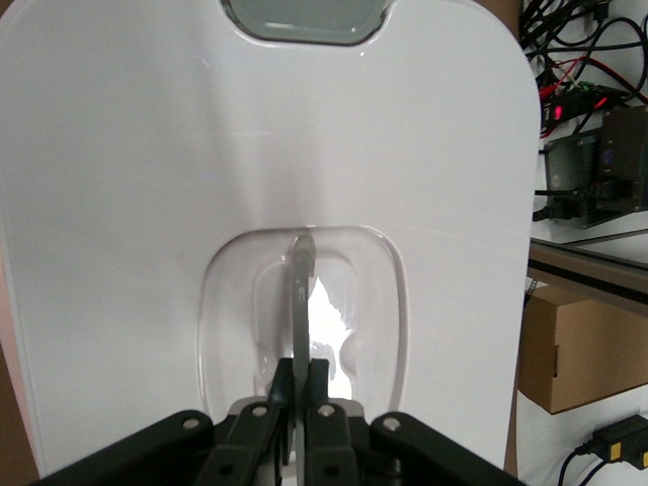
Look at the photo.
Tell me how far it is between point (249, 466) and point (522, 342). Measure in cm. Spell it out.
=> fifty-nine centimetres
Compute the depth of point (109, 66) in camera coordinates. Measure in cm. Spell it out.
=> sixteen centimetres
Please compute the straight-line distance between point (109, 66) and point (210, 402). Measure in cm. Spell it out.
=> sixteen centimetres
